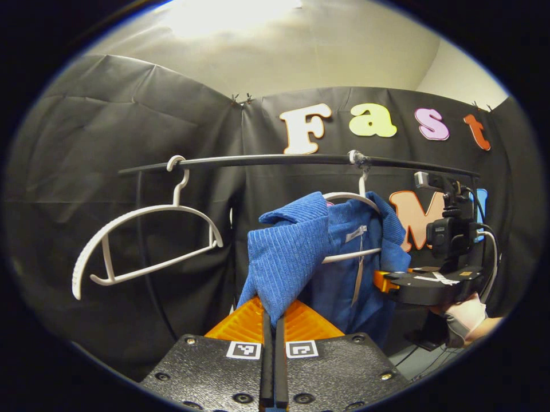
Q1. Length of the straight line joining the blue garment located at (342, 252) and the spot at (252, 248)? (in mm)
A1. approx 168 millimeters

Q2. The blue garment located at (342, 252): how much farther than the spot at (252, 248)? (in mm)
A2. My estimate is 117 millimeters.

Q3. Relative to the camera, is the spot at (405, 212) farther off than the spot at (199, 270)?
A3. No

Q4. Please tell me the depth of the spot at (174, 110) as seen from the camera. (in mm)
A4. Somewhere near 578 millimeters.

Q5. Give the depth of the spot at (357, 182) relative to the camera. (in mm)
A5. 700 millimeters, roughly.

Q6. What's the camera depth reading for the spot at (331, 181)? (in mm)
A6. About 750 millimeters.

